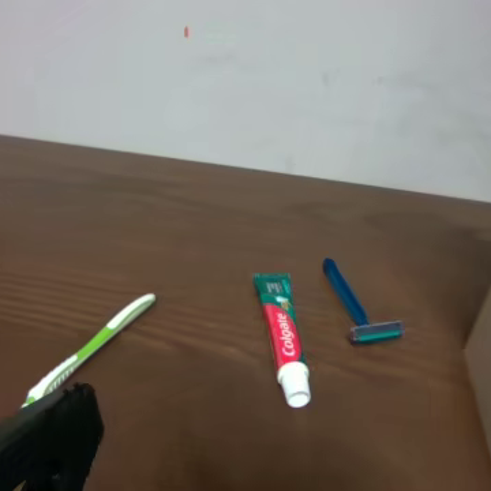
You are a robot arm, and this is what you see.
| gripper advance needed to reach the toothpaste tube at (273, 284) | 0.264 m |
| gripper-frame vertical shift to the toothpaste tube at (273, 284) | Down by 0.128 m |
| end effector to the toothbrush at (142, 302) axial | 0.228 m |
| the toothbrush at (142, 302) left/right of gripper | Left |
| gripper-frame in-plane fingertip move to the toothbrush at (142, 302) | Left by 0.126 m, down by 0.124 m |
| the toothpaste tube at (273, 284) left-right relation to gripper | Left |
